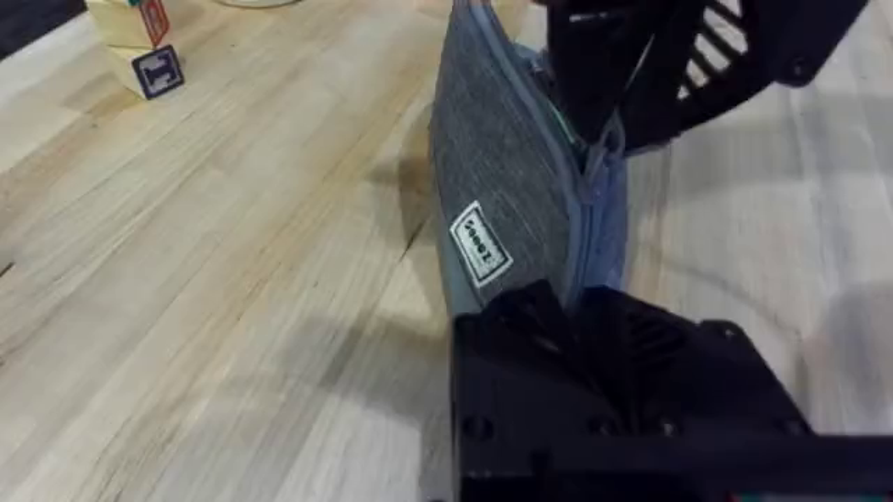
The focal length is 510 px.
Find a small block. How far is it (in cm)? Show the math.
Pixel: (147, 70)
Opposite edges: (145, 49), (146, 98)
Span in pixels = √((146 − 145)² + (98 − 49)²) = 49 px
Physical span ≈ 3.1 cm
Depth = focal length × physical span ÷ span in pixels = 510 × 3.1 ÷ 49 = 32.3 cm
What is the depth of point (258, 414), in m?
0.218
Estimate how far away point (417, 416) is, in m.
0.223
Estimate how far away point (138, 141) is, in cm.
31.1
